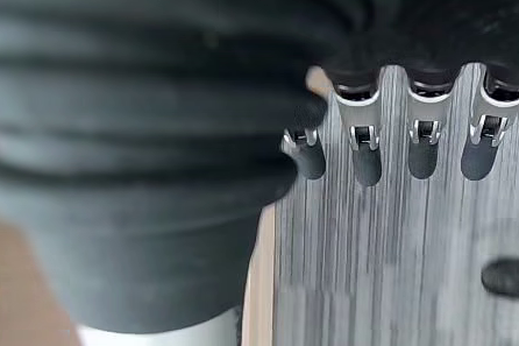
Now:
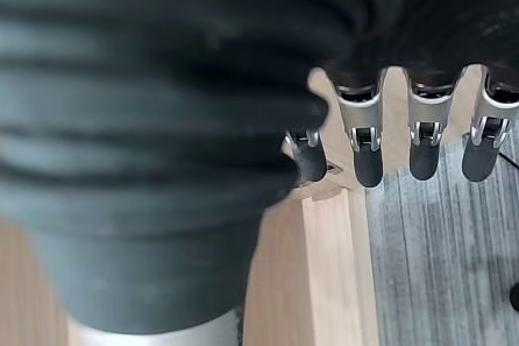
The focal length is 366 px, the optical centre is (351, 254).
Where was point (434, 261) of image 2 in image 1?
[328, 207]
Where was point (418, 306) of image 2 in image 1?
[309, 245]
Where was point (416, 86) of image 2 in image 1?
on the gripper
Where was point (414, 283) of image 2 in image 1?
[310, 224]
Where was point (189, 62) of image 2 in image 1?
on the gripper
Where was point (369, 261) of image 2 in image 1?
hidden
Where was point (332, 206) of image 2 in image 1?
hidden
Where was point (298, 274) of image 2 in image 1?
hidden
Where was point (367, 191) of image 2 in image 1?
hidden
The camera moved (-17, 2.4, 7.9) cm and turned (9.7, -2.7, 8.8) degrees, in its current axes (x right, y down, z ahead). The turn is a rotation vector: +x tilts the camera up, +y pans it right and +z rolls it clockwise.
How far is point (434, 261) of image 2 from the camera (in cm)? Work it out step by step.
Same point in image 1: (328, 207)
Lens distortion: small
Corrected for the turn = (328, 207) rotated by (-9.7, 2.7, -8.8) degrees = (343, 272)
Parallax in x = 343 - 434 = -91 px
Pixels from centre = 343 - 351 = -8 px
Depth = (focal length · move right - pixels from centre · move ahead) / parallax = (366 · (-17) - (-8) · 7.9) / (-91) = (-6222 - (-63.2)) / (-91) = -6158.8 / (-91) = 67.7 cm
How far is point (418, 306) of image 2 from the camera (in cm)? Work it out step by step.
Same point in image 1: (309, 245)
Lens distortion: small
Corrected for the turn = (309, 245) rotated by (-9.7, 2.7, -8.8) degrees = (330, 312)
Parallax in x = 330 - 418 = -88 px
Pixels from centre = 330 - 351 = -21 px
Depth = (focal length · move right - pixels from centre · move ahead) / parallax = (366 · (-17) - (-21) · 7.9) / (-88) = (-6222 - (-165.9)) / (-88) = -6056.1 / (-88) = 68.8 cm
